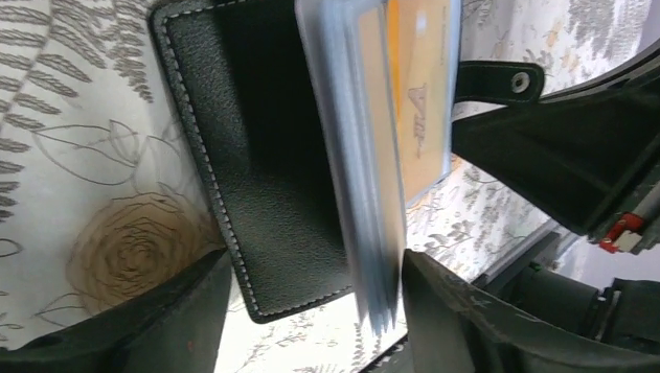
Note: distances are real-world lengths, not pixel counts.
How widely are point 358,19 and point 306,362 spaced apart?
152mm

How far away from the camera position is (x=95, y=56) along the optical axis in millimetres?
106

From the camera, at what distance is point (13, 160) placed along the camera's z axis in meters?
0.098

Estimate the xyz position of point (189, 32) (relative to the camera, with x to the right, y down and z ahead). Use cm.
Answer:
(-3.7, -4.0, 11.8)

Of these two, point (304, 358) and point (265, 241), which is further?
point (304, 358)

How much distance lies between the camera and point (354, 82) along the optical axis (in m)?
0.122

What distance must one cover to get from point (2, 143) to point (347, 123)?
8.1 centimetres

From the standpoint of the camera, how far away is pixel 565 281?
386mm

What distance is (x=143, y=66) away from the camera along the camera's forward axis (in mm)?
115

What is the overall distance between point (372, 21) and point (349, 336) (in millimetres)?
157

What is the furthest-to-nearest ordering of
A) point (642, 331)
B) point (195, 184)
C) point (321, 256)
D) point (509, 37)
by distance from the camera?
point (642, 331) → point (509, 37) → point (321, 256) → point (195, 184)

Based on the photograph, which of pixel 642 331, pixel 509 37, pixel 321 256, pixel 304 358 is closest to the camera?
pixel 321 256

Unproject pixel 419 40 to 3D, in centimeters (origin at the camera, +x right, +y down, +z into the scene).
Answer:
(3.6, -5.8, 18.1)

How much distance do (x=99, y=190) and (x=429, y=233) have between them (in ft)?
0.631

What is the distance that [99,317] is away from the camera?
82mm

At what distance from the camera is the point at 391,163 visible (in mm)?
147

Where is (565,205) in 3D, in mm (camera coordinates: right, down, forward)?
(110, 9, 211)

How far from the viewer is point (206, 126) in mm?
128

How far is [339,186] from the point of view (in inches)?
5.12

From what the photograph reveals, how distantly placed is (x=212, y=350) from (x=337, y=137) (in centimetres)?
6.4

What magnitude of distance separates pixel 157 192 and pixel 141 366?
0.256ft

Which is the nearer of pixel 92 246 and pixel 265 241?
pixel 92 246

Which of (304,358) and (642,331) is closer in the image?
(304,358)
